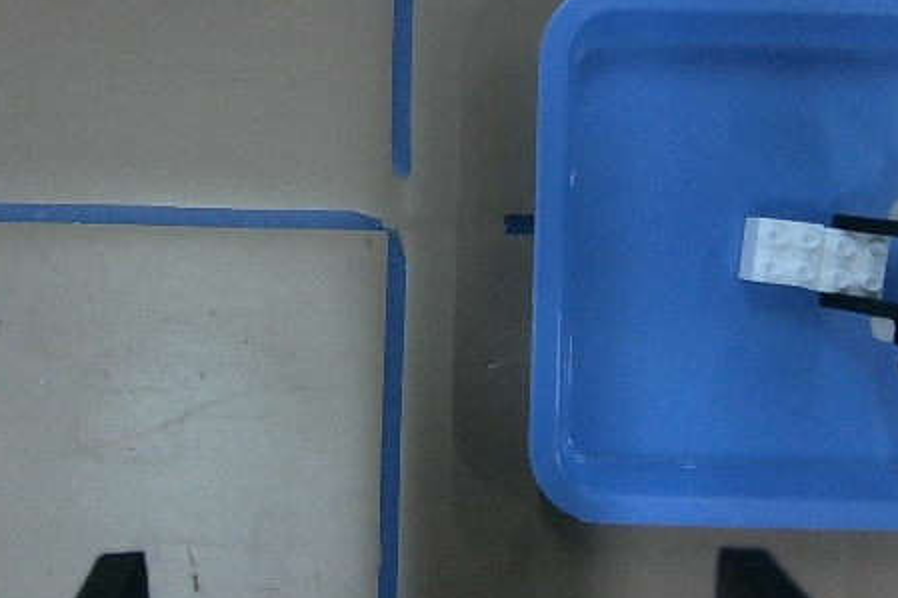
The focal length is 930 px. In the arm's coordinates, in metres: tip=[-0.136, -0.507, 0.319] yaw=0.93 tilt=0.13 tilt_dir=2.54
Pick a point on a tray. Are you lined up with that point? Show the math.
Tray: at (559, 343)
Spot straight below the gripper: (398, 345)
Error right in the image: about 0.078 m
Error up in the image: about 0.004 m
Image right, in the arm's axes = (cos(yaw), sin(yaw)) = (cos(0.93), sin(0.93)) = (0.598, 0.802)
Image up, in the arm's axes = (-sin(yaw), cos(yaw)) = (-0.802, 0.598)
Move = error right * image right + error up * image up = 0.078 * (0.598, 0.802) + 0.004 * (-0.802, 0.598) = (0.043, 0.065) m
Goal = tip + move = (-0.136, -0.507) + (0.043, 0.065) = (-0.093, -0.442) m
Length of the move = sqrt(0.043^2 + 0.065^2) = 0.078 m
Lined up (within 0.02 m)? 0.078 >= 0.02, so no
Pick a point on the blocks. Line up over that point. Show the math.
Blocks: at (815, 257)
Spot straight below the gripper: (398, 345)
Error right in the image: about 0.207 m
Error up in the image: about 0.043 m
Image right, in the arm's axes = (cos(yaw), sin(yaw)) = (cos(0.93), sin(0.93)) = (0.598, 0.802)
Image up, in the arm's axes = (-sin(yaw), cos(yaw)) = (-0.802, 0.598)
Move = error right * image right + error up * image up = 0.207 * (0.598, 0.802) + 0.043 * (-0.802, 0.598) = (0.089, 0.192) m
Goal = tip + move = (-0.136, -0.507) + (0.089, 0.192) = (-0.047, -0.315) m
Length of the move = sqrt(0.089^2 + 0.192^2) = 0.212 m
Already lined up (within 0.02 m)? 0.212 >= 0.02, so no
